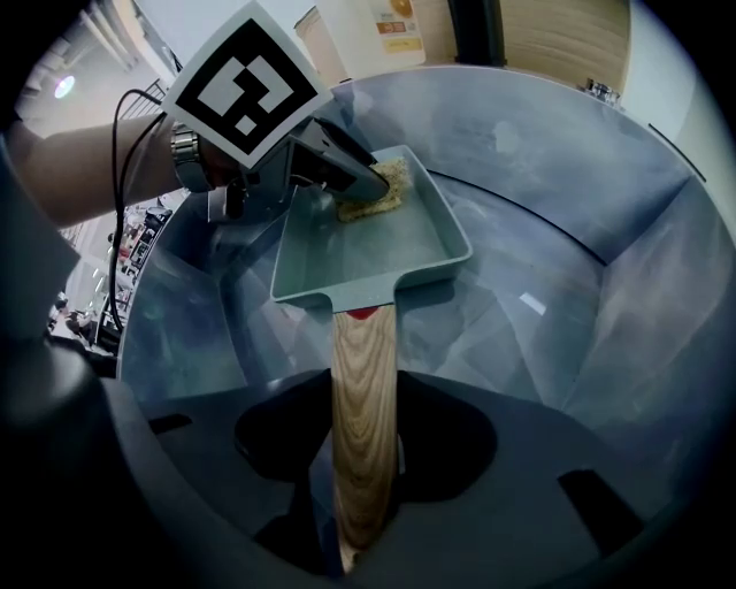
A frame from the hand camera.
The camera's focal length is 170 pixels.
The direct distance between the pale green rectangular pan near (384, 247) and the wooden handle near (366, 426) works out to 15 centimetres.
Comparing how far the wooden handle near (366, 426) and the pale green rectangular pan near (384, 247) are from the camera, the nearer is the wooden handle.
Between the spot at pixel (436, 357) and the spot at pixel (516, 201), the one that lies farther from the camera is the spot at pixel (516, 201).
